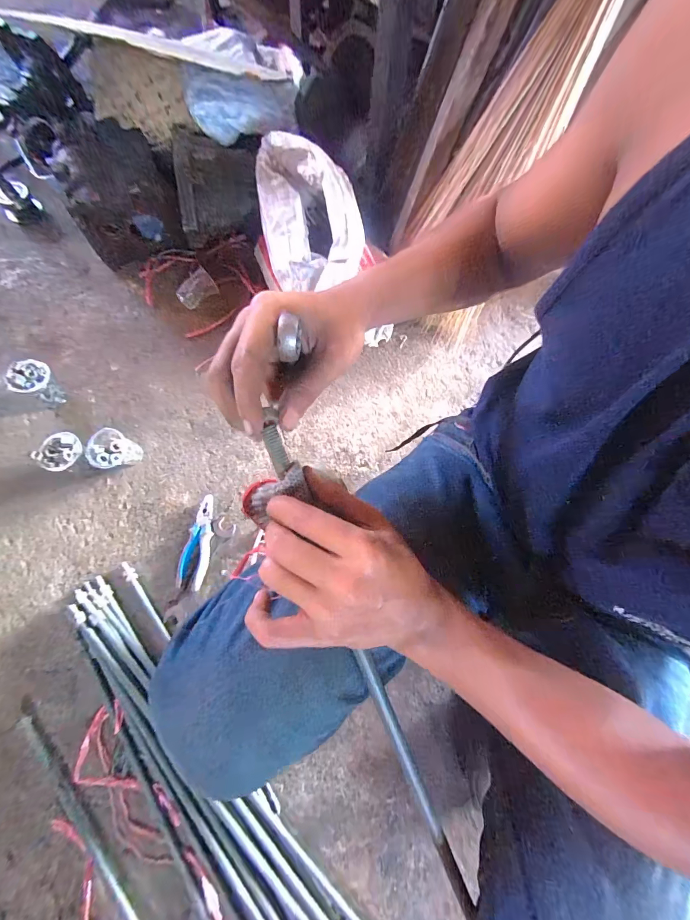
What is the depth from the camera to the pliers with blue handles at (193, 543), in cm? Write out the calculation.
Edge pixels: (212, 495), (180, 589)
Real size across the line of sight ≈ 19.3 cm
Size in pixels = √((212 − 180)² + (589 − 495)²) = 99 px
Focal length ≈ 350 px
Distance from the camera = focal length × real size / size in pixels = 350 × 19.3 / 99 = 68.2 cm
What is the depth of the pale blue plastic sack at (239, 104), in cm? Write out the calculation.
Edge pixels: (185, 101), (295, 119)
Real size across the line of sight ≈ 27.0 cm
Size in pixels = √((295 − 185)² + (119 − 101)²) = 111 px
Distance from the camera = focal length × real size / size in pixels = 350 × 27.0 / 111 = 85.1 cm
